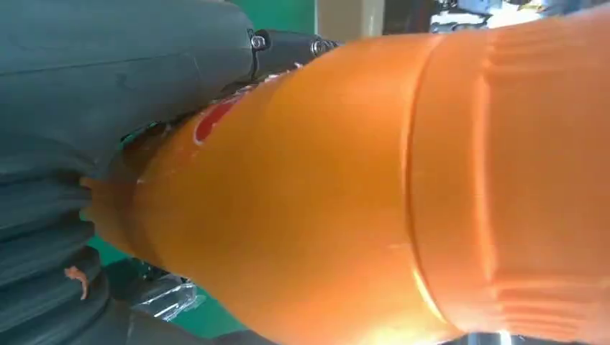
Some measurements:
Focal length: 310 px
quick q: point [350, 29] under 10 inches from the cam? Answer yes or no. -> no
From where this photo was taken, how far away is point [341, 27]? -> From the lens, point [341, 27] is about 31.2 inches away.
